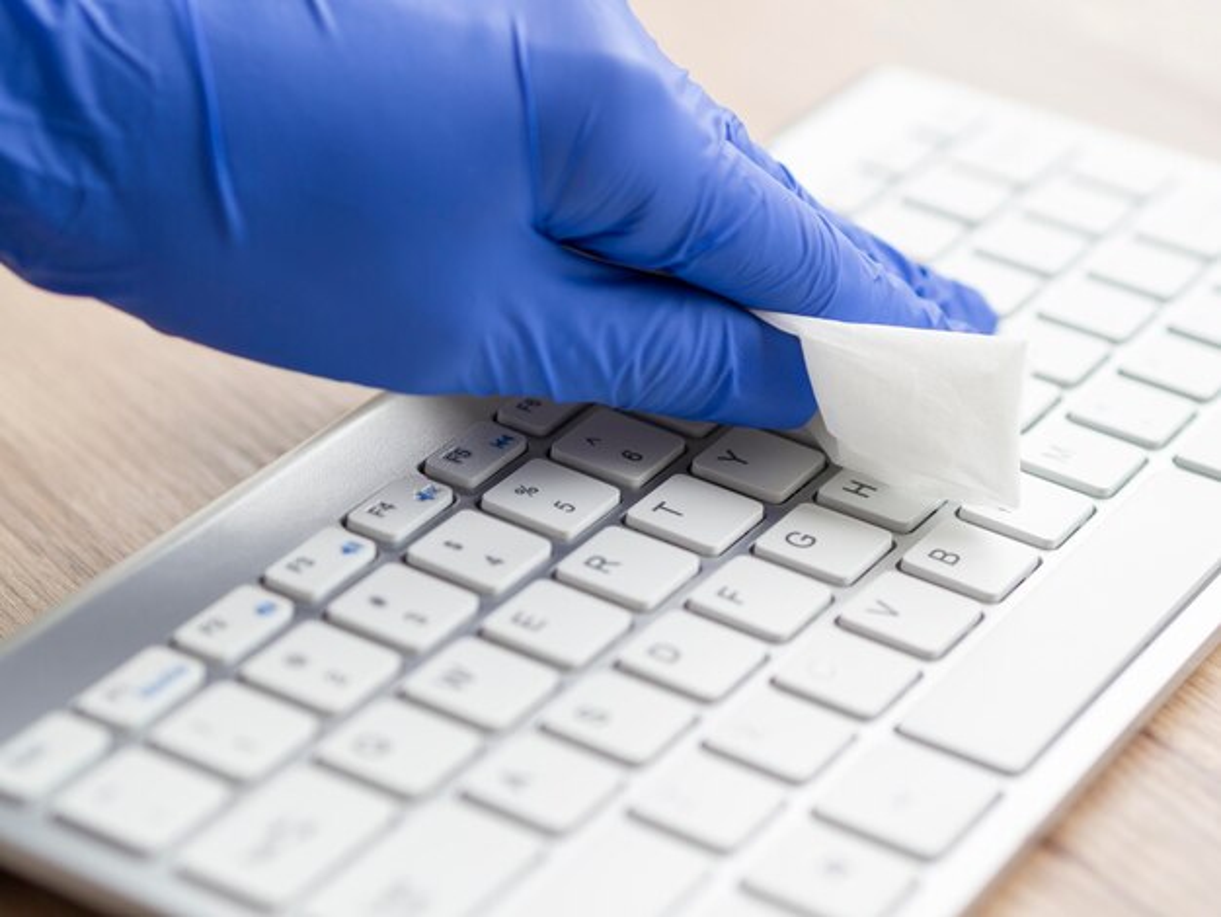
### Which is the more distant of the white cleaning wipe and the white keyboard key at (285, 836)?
the white cleaning wipe

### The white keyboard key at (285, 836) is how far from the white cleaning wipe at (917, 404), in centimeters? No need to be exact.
approximately 11 cm

